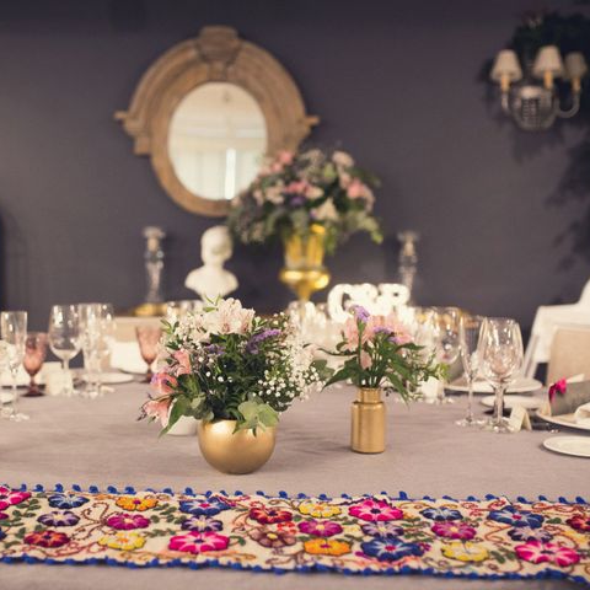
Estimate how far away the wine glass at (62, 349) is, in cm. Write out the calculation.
Edges: (65, 304), (65, 393)
Actual span ≈ 21.6 cm
Span in the image = 393 - 304 = 89 px
Focal length ≈ 800 px
Distance = focal length * actual span / span in the image = 800 * 21.6 / 89 = 194.2 cm
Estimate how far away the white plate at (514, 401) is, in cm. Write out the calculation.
Edges: (480, 400), (542, 402)
Actual span ≈ 15.4 cm
Span in the image = sqrt((542 - 480)^2 + (402 - 400)^2) = 62 px
Distance = focal length * actual span / span in the image = 800 * 15.4 / 62 = 198.7 cm
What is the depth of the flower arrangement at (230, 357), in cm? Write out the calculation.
Edges: (153, 375), (320, 375)
Actual span ≈ 27.9 cm
Span in the image = 320 - 153 = 167 px
Distance = focal length * actual span / span in the image = 800 * 27.9 / 167 = 133.7 cm
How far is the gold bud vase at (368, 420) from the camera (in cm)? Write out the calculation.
Edges: (368, 387), (368, 454)
Actual span ≈ 12.5 cm
Span in the image = 454 - 387 = 67 px
Distance = focal length * actual span / span in the image = 800 * 12.5 / 67 = 149.3 cm
